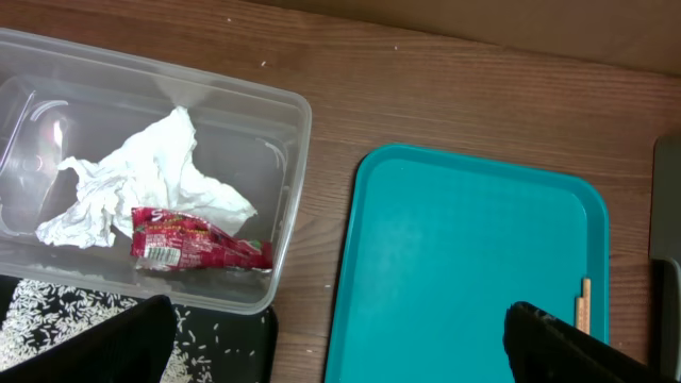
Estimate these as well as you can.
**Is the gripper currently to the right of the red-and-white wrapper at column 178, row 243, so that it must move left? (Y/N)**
Y

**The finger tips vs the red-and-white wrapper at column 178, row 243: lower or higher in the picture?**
lower

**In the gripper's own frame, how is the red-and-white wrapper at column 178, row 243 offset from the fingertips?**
left: 6.1 inches; down: 4.5 inches; forward: 7.9 inches

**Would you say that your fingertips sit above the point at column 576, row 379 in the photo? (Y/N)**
Y

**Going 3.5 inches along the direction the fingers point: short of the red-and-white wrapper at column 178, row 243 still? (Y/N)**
Y

